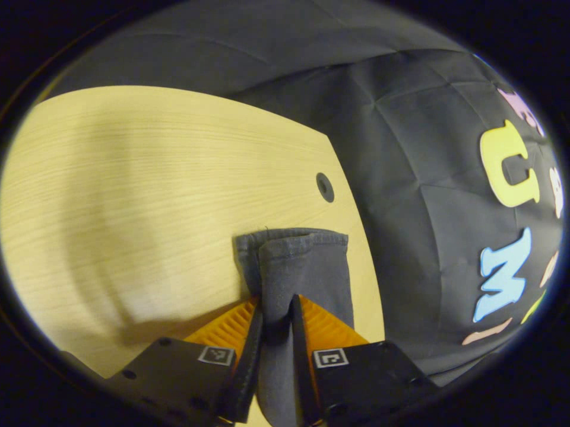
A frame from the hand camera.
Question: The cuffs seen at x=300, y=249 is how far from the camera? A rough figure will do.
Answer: around 16 centimetres

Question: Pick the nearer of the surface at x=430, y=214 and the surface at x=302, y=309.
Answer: the surface at x=302, y=309

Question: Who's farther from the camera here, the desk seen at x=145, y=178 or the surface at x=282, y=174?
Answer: the surface at x=282, y=174

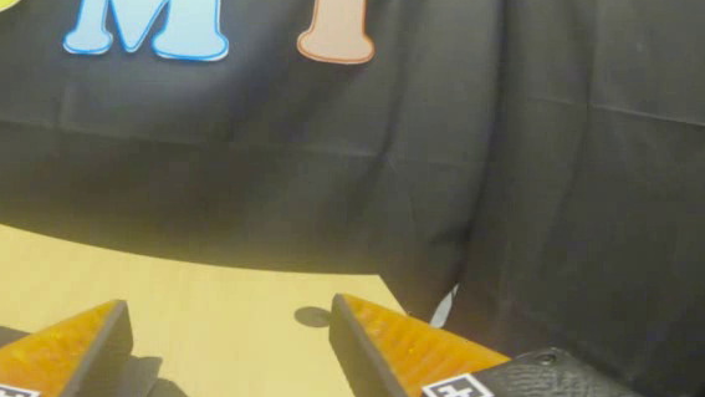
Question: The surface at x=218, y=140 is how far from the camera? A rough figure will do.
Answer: around 74 centimetres

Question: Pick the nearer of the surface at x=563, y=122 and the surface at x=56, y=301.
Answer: the surface at x=56, y=301

